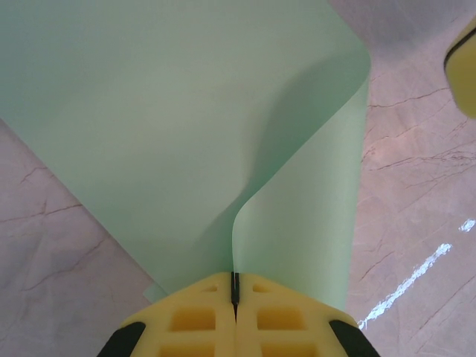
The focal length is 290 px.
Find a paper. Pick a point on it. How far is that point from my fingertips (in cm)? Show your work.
Where the fingertips would meet: pixel (236, 290), depth: about 9.3 cm
Paper: pixel (166, 109), depth: about 8.9 cm
Ahead = object depth - fingertip depth = 8.9 - 9.3 = -0.4 cm
Right of the fingertips: about -2.1 cm
Down from the fingertips: about -5.6 cm
Total distance = sqrt(ahead^2 + right^2 + down^2) = sqrt((-0.4)^2 + (-2.1)^2 + (-5.6)^2) = 6.0 cm
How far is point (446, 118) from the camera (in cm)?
12.2
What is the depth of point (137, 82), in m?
0.086
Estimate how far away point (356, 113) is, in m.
0.106
